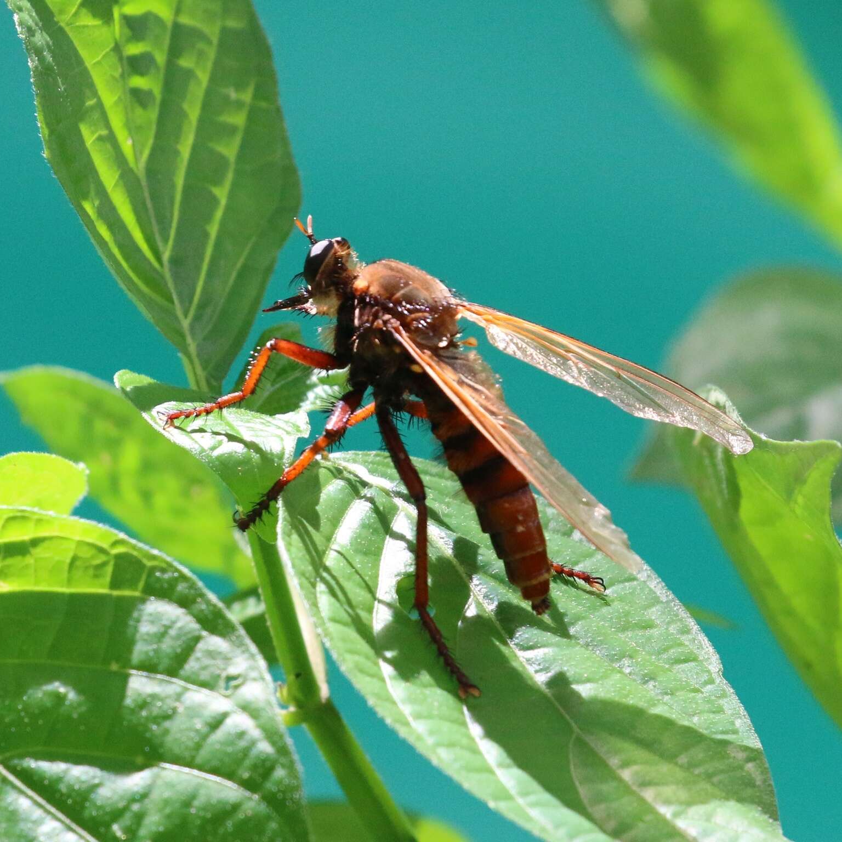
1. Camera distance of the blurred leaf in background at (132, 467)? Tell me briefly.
Roughly 12 centimeters.
